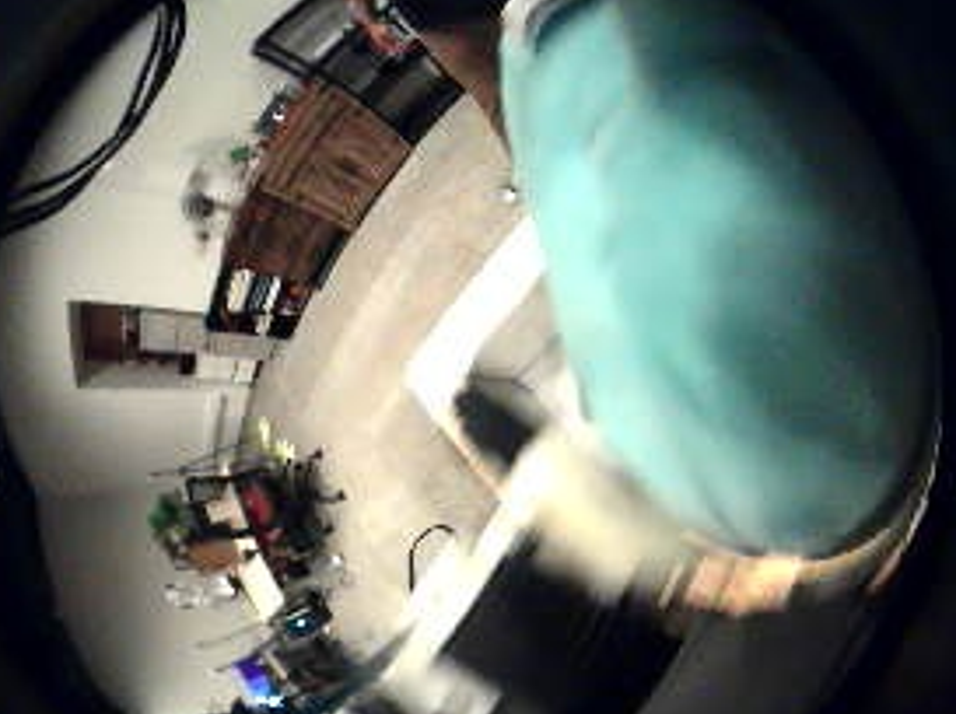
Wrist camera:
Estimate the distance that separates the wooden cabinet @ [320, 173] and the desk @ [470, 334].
around 1.833 meters
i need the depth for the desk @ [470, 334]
around 0.375 meters
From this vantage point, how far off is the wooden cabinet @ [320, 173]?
around 1.305 meters
